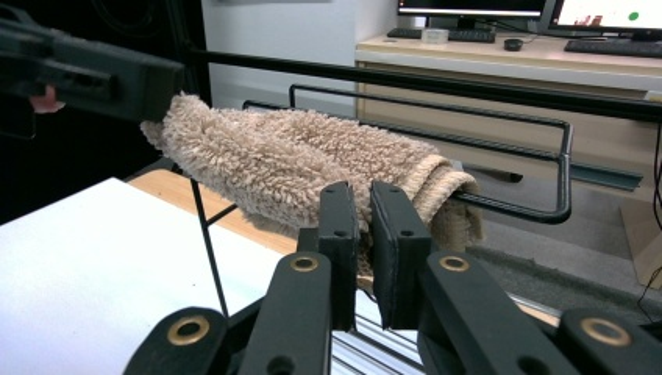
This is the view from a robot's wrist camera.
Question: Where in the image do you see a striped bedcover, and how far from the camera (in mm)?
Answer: I don't see any striped bedcover in this image.

